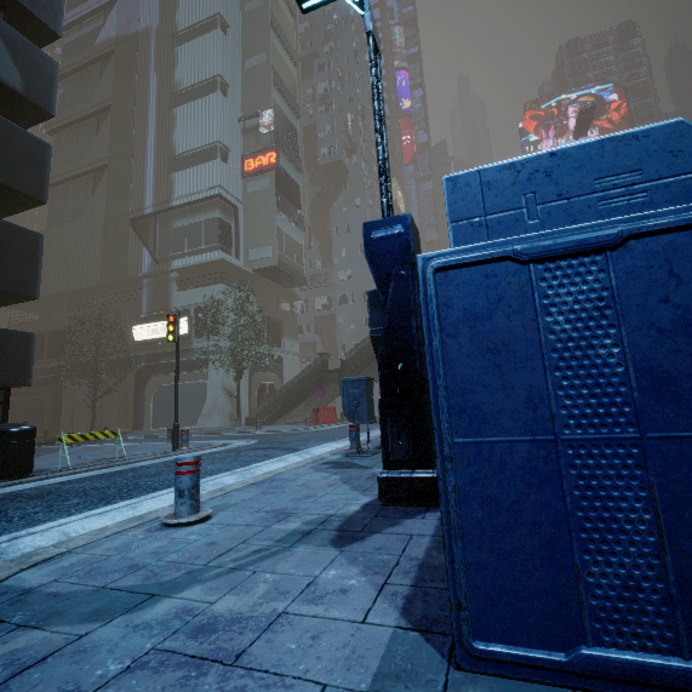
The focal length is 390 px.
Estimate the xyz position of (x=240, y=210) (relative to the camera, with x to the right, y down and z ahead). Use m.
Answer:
(-8.65, -11.20, 31.44)

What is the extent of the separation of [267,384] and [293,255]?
37.8ft

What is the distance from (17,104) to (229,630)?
16081 mm

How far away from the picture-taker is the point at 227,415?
27169 mm

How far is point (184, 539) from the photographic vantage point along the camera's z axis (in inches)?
127

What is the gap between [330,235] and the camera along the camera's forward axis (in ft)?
175

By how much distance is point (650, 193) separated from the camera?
4.78 feet

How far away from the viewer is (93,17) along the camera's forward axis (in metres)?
38.3

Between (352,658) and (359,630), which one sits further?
(359,630)

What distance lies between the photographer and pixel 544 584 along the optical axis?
1.43 meters

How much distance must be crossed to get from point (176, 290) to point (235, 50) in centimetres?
2231

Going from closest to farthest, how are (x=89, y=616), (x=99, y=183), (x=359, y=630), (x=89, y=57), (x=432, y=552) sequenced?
1. (x=359, y=630)
2. (x=89, y=616)
3. (x=432, y=552)
4. (x=99, y=183)
5. (x=89, y=57)

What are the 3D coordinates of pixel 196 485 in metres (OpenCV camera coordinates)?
(-1.44, 1.33, 3.78)

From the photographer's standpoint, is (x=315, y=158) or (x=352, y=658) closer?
(x=352, y=658)

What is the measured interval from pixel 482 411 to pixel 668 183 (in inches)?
43.4

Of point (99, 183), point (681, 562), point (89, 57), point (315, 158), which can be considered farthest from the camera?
point (315, 158)

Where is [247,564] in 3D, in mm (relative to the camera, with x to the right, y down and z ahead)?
(-654, 1446, 2633)

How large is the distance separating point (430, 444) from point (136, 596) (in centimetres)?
259

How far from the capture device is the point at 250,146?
32350mm

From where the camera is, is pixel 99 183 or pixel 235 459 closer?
pixel 235 459

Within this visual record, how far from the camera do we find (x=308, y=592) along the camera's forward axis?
2189 millimetres

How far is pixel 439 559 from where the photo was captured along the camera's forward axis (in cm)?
252

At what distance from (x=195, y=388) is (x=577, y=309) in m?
28.8
